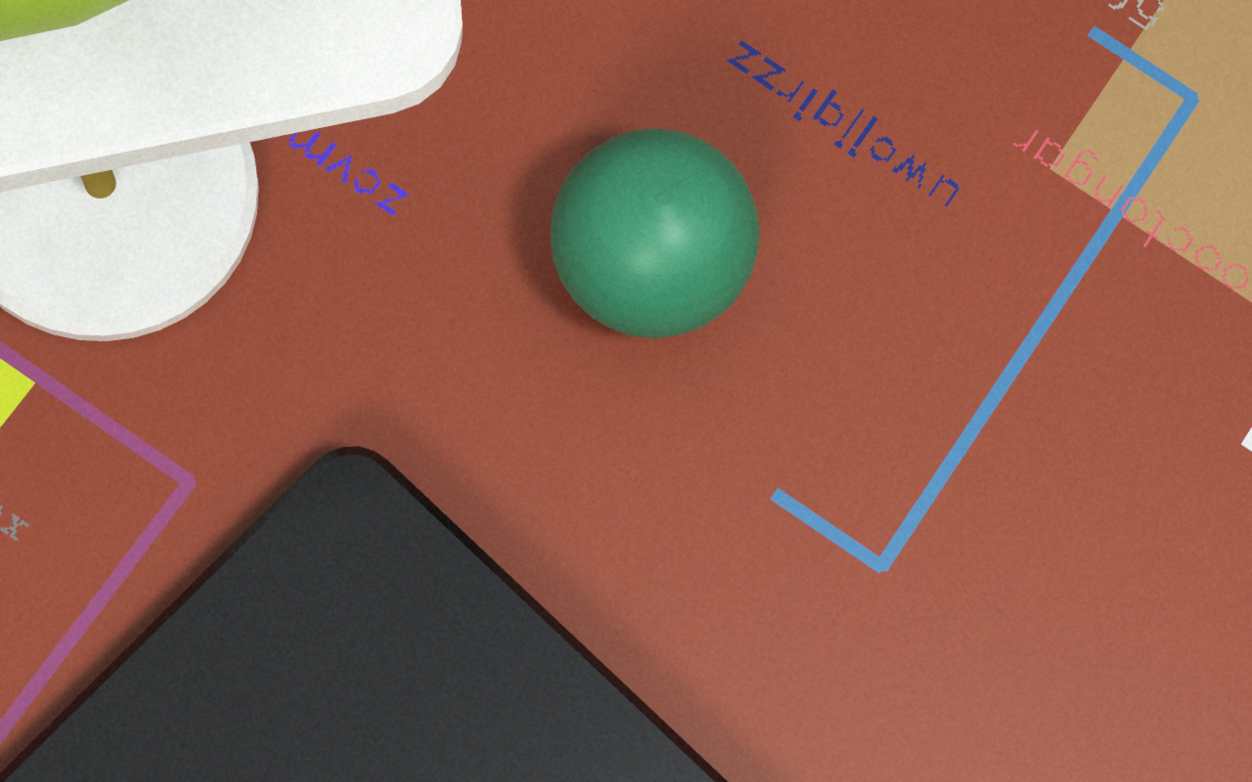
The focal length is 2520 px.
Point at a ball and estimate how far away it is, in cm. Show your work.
Location: (654, 233)
Edge pixels: (581, 307), (728, 159)
Apparent size = √((728 − 581)² + (307 − 159)²) = 209 px
Actual size ≈ 3.9 cm
Distance = focal length × actual size ÷ apparent size = 2520 × 3.9 ÷ 209 = 47.0 cm
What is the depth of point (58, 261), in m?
0.481
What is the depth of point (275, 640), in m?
0.462
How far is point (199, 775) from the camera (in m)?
0.455
